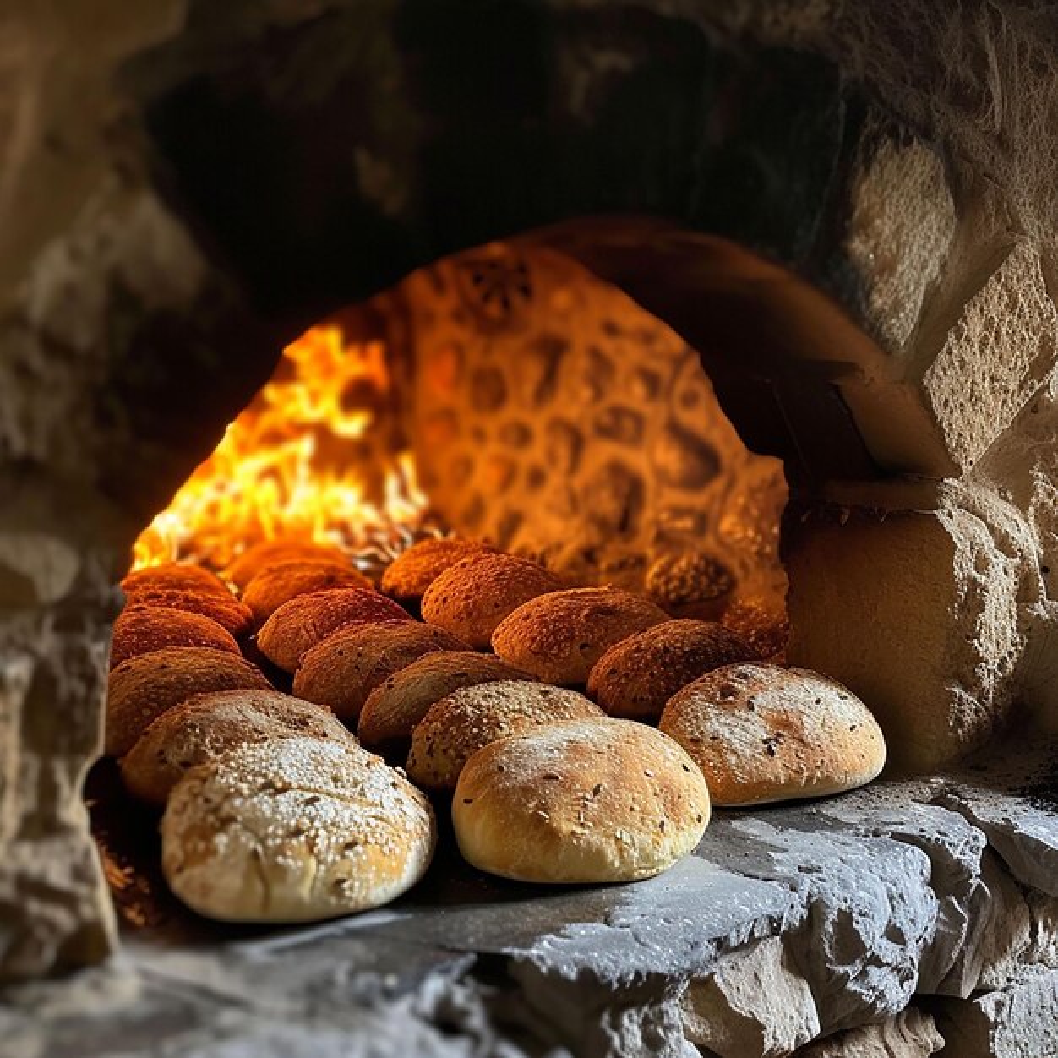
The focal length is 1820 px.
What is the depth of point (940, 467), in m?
1.20
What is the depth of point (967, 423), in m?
1.19
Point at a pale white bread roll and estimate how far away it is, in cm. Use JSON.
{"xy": [294, 834], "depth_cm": 96.0}
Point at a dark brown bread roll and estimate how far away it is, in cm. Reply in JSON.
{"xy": [572, 631], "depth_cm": 130.4}
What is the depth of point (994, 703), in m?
1.23
